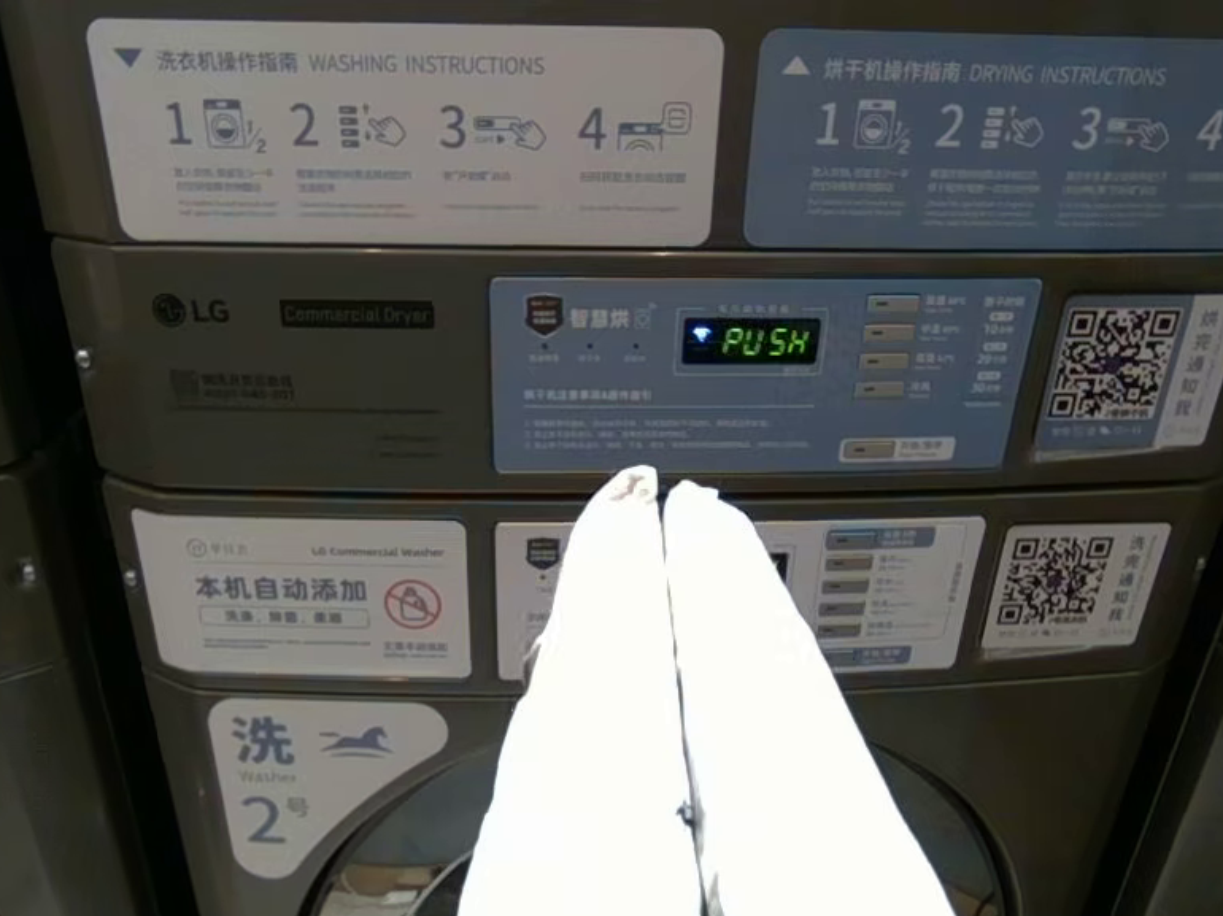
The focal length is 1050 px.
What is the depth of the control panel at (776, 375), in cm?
54.9
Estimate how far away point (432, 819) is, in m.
0.685
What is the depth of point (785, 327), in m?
0.524
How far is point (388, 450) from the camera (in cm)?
54.7
